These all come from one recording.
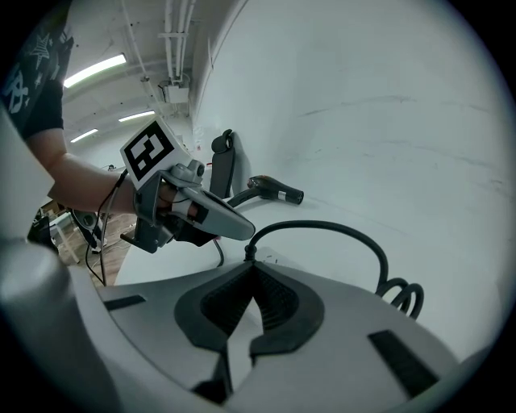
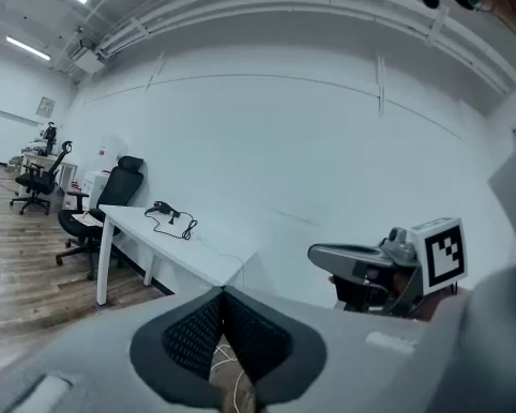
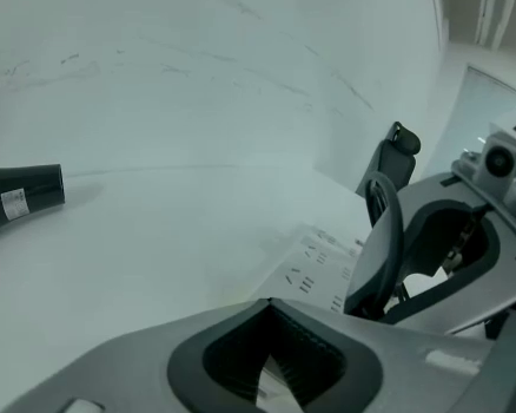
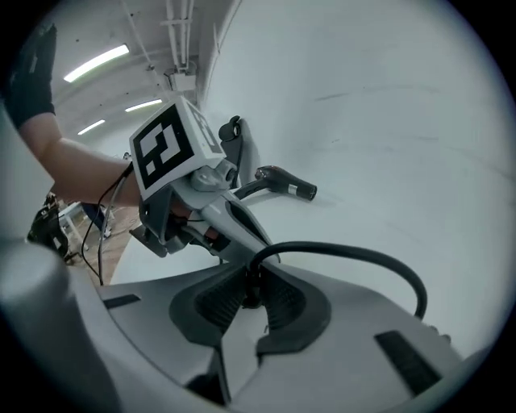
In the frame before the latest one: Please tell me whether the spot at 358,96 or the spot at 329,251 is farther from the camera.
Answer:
the spot at 358,96
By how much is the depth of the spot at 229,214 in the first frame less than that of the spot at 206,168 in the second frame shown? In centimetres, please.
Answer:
110 cm
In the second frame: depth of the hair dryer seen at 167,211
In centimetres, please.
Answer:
115 cm
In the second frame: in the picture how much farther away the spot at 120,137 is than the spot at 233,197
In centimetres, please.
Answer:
38 cm
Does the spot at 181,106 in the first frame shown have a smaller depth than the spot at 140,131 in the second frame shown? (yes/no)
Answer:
no
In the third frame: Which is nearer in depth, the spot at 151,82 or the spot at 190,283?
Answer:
the spot at 190,283
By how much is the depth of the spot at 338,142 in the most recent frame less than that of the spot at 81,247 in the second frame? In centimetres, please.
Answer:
68 cm
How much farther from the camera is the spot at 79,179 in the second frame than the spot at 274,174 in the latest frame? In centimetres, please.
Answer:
140 cm
